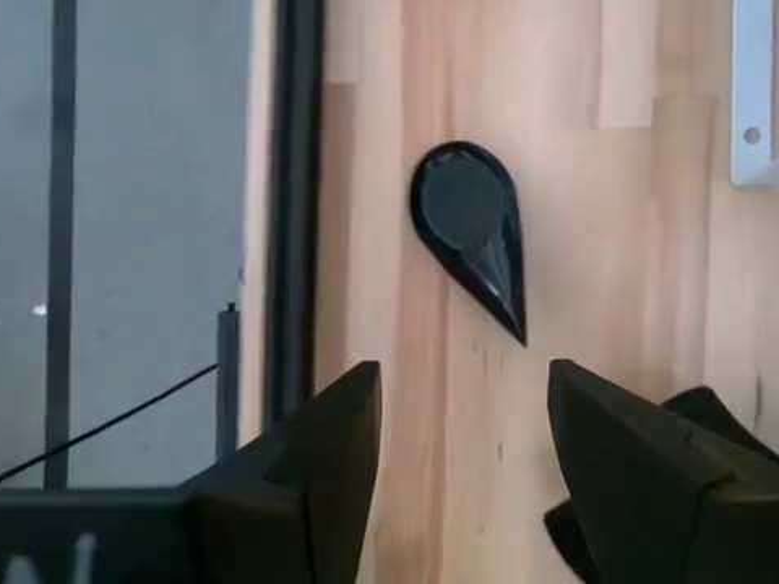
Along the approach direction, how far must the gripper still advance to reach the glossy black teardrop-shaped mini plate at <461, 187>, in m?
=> 0.144 m more.
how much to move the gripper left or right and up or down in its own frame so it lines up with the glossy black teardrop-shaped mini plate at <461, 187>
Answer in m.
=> It's 0.008 m to the right and 0.021 m up in the gripper's frame.
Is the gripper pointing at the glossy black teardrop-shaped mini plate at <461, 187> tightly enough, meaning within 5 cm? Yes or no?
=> Yes
